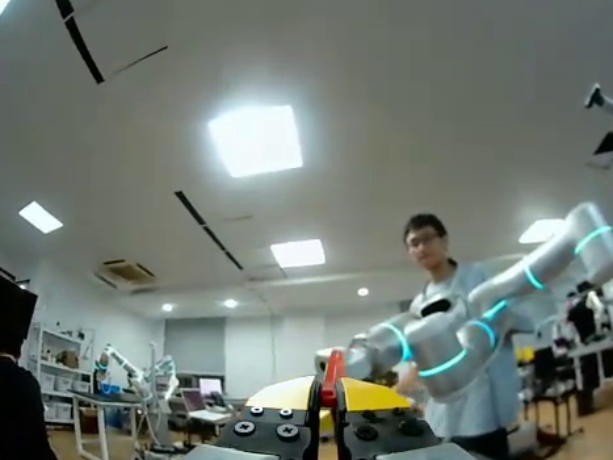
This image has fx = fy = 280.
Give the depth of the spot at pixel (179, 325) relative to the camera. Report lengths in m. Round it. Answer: 5.01 meters
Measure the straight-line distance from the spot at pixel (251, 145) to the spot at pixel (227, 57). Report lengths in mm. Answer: 696 millimeters
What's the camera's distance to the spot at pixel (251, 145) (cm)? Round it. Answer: 192 centimeters
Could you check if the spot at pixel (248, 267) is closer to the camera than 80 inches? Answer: no
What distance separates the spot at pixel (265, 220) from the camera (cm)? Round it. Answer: 282 centimeters
